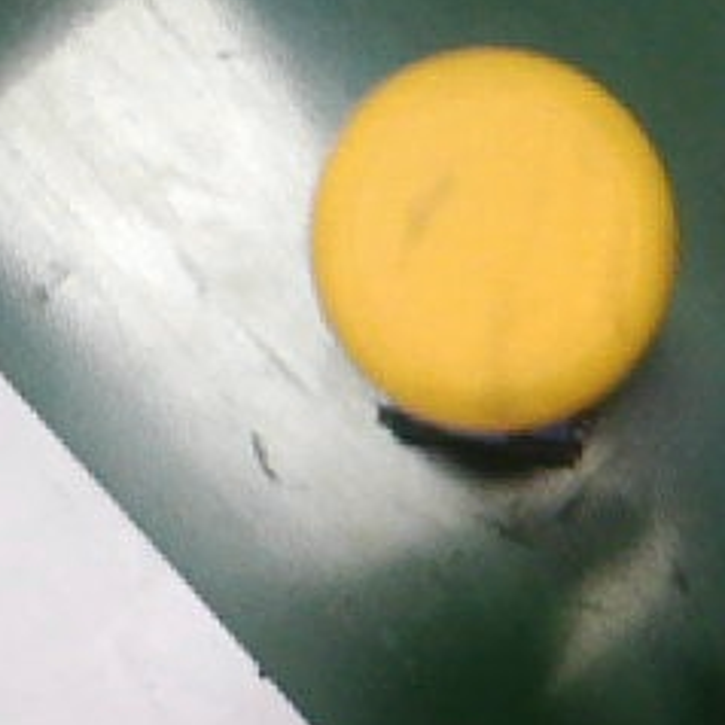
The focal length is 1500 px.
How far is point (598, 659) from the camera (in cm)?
22.3
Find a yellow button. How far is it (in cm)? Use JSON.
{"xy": [495, 202], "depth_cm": 15.8}
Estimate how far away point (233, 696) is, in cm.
29.6
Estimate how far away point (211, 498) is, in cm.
22.6
